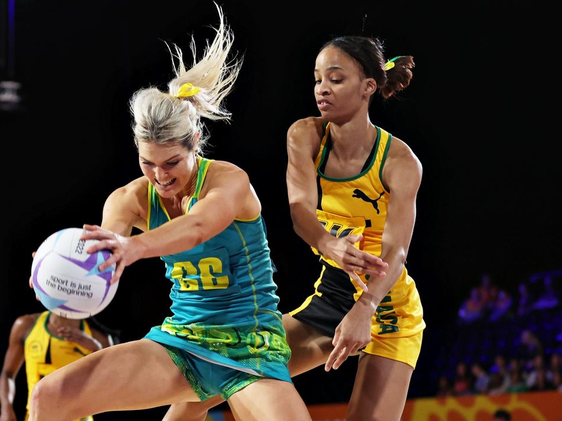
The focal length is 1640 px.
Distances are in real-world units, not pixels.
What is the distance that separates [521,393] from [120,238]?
8055 mm

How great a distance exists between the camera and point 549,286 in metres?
13.7

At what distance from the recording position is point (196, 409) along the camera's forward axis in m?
5.28

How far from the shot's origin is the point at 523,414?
11.5 meters

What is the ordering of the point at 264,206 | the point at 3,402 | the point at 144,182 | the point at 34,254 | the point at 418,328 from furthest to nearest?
the point at 264,206 > the point at 3,402 > the point at 418,328 > the point at 144,182 > the point at 34,254

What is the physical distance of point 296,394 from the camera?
4.72m

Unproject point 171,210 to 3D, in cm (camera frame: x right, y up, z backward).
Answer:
(-33, 0, -492)

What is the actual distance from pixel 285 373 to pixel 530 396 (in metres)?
7.02

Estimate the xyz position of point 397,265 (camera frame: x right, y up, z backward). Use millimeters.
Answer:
(385, -183, -5436)

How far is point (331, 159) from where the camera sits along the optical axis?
595cm

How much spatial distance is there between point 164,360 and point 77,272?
87 centimetres

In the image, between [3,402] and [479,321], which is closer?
[3,402]

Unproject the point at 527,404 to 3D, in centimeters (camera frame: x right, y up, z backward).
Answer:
(173, -137, -1156)

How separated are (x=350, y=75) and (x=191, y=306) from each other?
121 cm

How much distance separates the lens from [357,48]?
582cm

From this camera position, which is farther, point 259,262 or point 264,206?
point 264,206

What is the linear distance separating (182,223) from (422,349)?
910 centimetres

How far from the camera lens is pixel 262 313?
5.01 meters

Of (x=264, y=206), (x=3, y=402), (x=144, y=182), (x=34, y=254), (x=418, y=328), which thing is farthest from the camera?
(x=264, y=206)

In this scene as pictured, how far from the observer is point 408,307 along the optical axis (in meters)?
5.96

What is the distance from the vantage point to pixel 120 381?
454cm

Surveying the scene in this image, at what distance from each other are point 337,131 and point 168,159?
1.43 metres

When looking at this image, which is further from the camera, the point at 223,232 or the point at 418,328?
the point at 418,328
